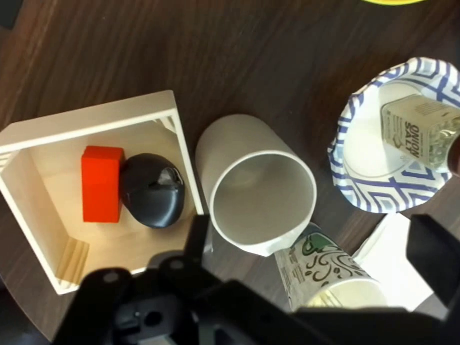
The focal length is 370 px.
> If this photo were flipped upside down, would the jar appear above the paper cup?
no
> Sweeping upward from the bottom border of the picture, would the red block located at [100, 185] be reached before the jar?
yes
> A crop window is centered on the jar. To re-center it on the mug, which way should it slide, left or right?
left
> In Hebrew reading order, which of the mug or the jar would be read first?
the jar
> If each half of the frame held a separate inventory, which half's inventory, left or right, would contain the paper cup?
right
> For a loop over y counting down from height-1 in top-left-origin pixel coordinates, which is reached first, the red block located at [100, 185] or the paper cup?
the paper cup
